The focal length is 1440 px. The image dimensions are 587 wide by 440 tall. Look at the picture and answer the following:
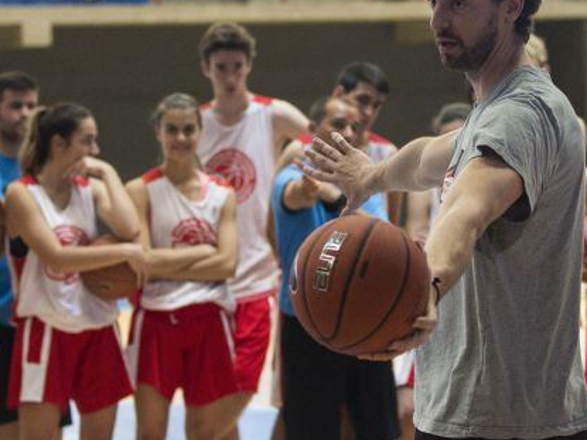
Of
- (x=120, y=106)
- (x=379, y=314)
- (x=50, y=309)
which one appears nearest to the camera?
(x=379, y=314)

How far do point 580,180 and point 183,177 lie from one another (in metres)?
3.31

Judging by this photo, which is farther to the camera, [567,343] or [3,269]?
[3,269]

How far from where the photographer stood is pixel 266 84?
18910mm

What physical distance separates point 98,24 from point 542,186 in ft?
45.9

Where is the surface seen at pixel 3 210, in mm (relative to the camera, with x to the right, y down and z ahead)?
(-1190, -40, 5865)

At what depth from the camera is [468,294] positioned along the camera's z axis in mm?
3067

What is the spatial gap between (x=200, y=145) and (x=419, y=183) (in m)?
3.74

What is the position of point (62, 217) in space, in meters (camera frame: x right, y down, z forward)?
(-0.93, -0.01, 5.79)

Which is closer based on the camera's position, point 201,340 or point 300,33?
point 201,340

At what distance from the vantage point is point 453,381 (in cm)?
311

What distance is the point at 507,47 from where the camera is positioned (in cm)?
308

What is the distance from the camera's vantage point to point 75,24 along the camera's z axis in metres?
16.0

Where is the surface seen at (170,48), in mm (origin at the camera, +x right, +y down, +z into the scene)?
(-1568, -2184, 18327)

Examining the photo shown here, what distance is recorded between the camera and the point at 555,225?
2.99 m

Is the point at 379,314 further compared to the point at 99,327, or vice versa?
the point at 99,327

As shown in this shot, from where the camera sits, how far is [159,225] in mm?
6074

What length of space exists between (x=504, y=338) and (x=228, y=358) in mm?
3099

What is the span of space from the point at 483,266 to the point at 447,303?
176mm

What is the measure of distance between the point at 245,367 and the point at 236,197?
3.01ft

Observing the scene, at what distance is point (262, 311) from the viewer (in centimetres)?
672

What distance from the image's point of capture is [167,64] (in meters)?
18.4

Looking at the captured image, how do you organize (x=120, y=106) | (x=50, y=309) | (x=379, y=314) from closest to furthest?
(x=379, y=314), (x=50, y=309), (x=120, y=106)
